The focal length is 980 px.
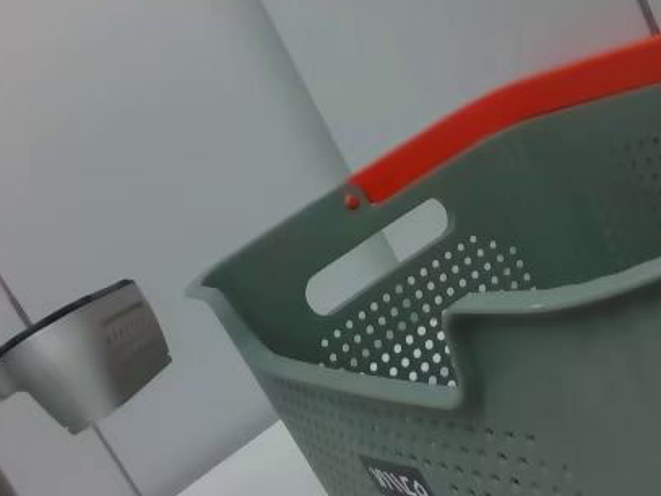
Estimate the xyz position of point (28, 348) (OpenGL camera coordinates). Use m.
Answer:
(-0.126, -0.042, -0.415)

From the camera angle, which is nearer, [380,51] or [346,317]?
[346,317]

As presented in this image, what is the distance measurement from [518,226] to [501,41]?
119 mm

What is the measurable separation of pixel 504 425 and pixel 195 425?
58.1 centimetres

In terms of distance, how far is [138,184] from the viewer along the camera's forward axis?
82.4 centimetres

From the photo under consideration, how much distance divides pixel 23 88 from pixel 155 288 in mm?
191

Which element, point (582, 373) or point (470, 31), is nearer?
point (582, 373)

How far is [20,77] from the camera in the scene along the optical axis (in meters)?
0.783

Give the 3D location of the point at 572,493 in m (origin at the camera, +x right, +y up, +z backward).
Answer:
(0.075, -0.076, -0.302)

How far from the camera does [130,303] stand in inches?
17.57

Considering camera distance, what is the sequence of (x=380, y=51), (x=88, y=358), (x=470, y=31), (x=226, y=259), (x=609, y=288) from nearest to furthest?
(x=609, y=288) < (x=88, y=358) < (x=226, y=259) < (x=470, y=31) < (x=380, y=51)

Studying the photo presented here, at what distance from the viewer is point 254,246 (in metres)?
0.565

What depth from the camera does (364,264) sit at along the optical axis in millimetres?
902

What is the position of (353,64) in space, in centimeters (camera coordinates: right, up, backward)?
(1.8, 14.4, -77.4)

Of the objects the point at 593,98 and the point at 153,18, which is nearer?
the point at 593,98

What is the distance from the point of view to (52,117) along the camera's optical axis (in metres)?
0.795

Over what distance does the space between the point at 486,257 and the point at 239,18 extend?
1.118ft

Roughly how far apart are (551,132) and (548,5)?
76mm

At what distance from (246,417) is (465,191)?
0.346 meters

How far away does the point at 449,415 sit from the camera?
0.330m

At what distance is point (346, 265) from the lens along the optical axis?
0.894 m

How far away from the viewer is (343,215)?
23.43 inches

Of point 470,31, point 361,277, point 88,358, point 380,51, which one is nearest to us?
point 88,358
